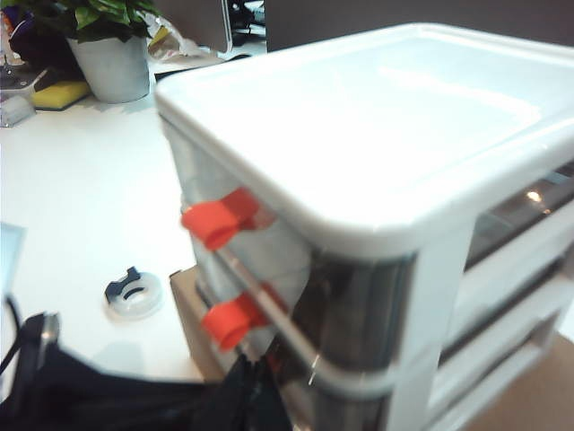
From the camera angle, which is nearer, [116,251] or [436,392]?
[436,392]

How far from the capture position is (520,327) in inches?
6.95

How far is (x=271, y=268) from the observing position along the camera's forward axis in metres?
0.132

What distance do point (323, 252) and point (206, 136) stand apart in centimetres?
5.9

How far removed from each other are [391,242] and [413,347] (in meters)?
0.042

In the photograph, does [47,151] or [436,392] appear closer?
[436,392]

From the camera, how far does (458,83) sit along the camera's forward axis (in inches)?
5.86

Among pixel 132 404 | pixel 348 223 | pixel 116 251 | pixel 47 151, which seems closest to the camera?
pixel 348 223

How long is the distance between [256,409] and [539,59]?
174 millimetres

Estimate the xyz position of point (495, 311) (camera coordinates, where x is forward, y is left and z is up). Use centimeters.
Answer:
(17.5, -8.7, -4.1)

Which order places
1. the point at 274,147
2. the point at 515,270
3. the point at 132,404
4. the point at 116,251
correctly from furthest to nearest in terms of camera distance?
the point at 116,251
the point at 132,404
the point at 515,270
the point at 274,147

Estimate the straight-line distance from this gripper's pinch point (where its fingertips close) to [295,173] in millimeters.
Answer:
49

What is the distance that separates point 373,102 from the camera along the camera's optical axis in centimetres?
13.8

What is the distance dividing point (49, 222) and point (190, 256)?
212 mm

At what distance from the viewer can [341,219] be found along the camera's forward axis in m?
0.086

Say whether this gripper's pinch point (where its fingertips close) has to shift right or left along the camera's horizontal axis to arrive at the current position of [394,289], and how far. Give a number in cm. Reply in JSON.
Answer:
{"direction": "right", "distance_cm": 3.2}

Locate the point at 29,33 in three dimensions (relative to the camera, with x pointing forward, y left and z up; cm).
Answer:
(89.8, 58.0, 39.8)

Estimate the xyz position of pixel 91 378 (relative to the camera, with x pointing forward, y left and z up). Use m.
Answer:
(0.178, 0.087, -0.071)

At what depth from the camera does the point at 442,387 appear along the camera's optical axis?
0.152 m

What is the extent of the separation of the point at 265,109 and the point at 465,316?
9.2 centimetres

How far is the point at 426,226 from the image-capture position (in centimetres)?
8.4

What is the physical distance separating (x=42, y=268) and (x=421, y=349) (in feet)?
1.507

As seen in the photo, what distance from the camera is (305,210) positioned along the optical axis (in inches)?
3.62

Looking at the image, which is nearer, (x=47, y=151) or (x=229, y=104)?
(x=229, y=104)

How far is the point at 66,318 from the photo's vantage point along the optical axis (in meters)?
0.390

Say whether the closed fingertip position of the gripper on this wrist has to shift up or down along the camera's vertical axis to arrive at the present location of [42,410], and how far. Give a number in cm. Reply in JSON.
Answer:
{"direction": "down", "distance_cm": 4.3}

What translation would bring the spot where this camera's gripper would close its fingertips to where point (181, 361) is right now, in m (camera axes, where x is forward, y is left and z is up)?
(0.247, 0.084, -0.086)
